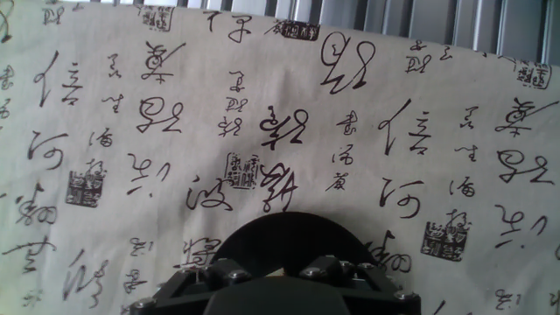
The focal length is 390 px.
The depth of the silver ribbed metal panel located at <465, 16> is 35.1 cm.
